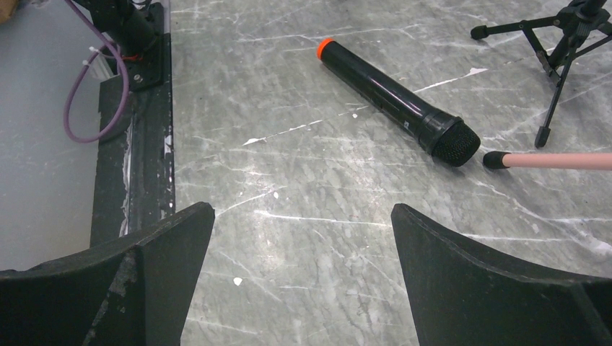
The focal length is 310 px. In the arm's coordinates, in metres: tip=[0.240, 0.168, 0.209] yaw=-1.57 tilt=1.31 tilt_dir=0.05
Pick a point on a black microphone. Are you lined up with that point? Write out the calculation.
Black microphone: at (449, 140)
Where the gripper would land if lowered straight down: (345, 268)
Error right in the image ≈ 0.117 m
Error up in the image ≈ 0.117 m
Image right, in the arm's axes = (cos(yaw), sin(yaw)) = (cos(-1.57), sin(-1.57)) = (0.001, -1.000)
Image up, in the arm's axes = (-sin(yaw), cos(yaw)) = (1.000, 0.001)
Move = error right * image right + error up * image up = 0.117 * (0.001, -1.000) + 0.117 * (1.000, 0.001) = (0.117, -0.117) m
New position = tip + move = (0.240, 0.168) + (0.117, -0.117) = (0.357, 0.051) m
Length of the move = sqrt(0.117^2 + (-0.117)^2) = 0.165 m
Lined up (within 0.02 m)? 0.165 >= 0.02, so no
